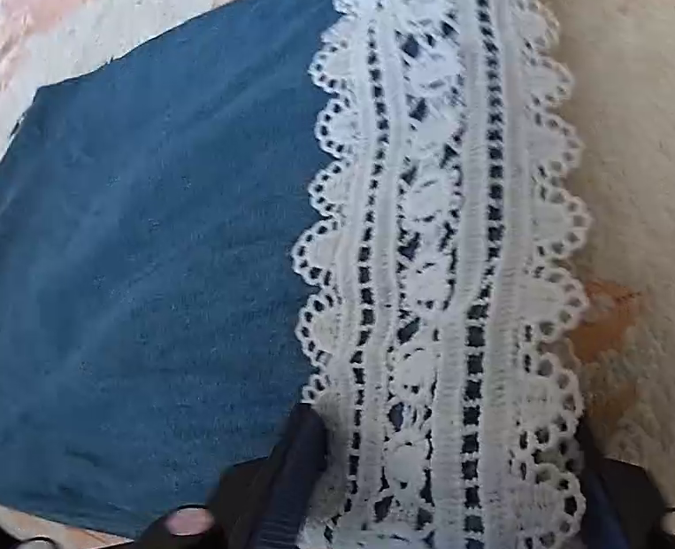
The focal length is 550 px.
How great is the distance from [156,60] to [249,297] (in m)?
0.149

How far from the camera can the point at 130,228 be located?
0.631ft

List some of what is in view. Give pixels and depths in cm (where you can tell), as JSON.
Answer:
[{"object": "white lace hem", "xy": [441, 218]}, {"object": "pants", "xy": [122, 273], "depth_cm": 18.7}]

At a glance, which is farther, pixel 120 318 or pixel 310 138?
pixel 120 318

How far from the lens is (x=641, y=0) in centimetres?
13.5

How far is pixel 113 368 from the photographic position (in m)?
0.174

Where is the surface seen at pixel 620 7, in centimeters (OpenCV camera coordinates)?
(8.4, -8.5, 13.8)

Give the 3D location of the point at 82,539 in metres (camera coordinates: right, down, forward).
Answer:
(-0.107, 0.104, 0.184)

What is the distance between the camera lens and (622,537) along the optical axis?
67 millimetres

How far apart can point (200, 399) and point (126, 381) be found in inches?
1.43

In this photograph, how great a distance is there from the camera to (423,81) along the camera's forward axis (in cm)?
13.1

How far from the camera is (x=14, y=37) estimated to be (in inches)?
19.68

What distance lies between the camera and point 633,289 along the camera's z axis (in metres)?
0.105

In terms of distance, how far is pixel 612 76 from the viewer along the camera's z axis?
129mm

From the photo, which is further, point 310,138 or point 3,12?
point 3,12

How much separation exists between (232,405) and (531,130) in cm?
10.3

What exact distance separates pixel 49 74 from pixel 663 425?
451 mm

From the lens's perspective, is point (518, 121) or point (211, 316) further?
point (211, 316)
